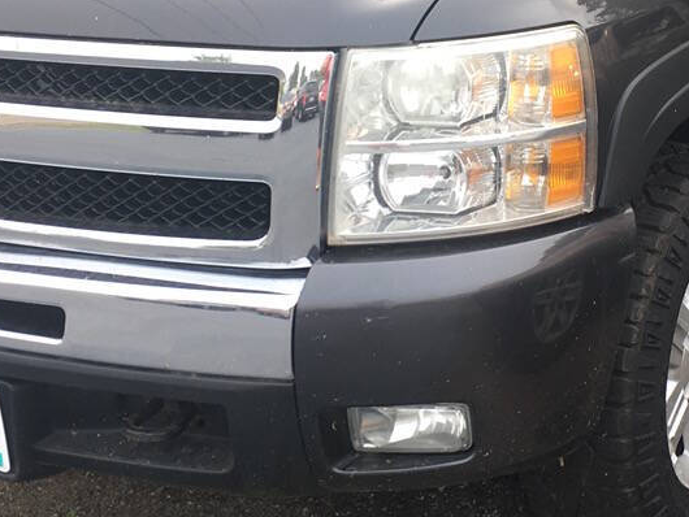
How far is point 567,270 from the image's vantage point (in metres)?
2.07

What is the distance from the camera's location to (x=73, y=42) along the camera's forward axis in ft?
7.10

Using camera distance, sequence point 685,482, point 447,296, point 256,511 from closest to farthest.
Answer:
point 447,296, point 685,482, point 256,511

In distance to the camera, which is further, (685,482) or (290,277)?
(685,482)

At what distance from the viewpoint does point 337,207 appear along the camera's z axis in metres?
2.04

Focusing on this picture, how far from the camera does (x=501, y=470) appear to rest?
2179 millimetres

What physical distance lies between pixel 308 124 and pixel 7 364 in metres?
0.67

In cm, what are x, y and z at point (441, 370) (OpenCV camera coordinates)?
(15, 17, 204)

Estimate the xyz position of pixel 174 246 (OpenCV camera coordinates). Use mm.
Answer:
(-272, -22, 2155)

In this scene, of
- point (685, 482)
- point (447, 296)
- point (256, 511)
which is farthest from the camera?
point (256, 511)

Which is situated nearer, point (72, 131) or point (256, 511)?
point (72, 131)

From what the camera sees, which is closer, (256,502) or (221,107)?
(221,107)

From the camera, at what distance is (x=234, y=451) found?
2159mm

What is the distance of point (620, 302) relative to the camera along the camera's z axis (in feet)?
7.21

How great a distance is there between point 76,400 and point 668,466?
1077 millimetres

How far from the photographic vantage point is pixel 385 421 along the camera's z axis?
2152 millimetres

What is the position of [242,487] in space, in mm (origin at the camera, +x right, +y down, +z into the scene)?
(-162, 371, 2193)

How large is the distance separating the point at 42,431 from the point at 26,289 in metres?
0.28

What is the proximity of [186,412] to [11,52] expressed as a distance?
0.67 metres

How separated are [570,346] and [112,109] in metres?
0.84

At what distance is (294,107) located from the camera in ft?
6.59

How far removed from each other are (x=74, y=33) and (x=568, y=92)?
81 centimetres

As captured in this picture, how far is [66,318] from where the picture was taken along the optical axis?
2182 millimetres
